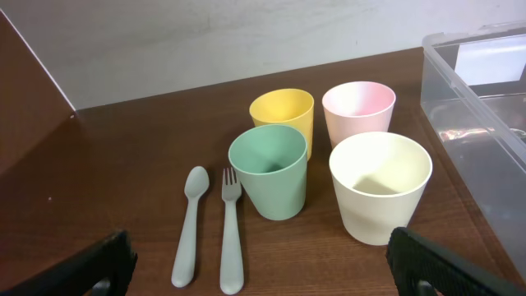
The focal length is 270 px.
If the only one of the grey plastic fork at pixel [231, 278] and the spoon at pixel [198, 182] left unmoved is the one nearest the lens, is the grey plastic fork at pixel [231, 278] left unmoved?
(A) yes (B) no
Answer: A
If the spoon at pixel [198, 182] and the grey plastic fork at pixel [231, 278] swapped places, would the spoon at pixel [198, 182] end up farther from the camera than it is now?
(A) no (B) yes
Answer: A
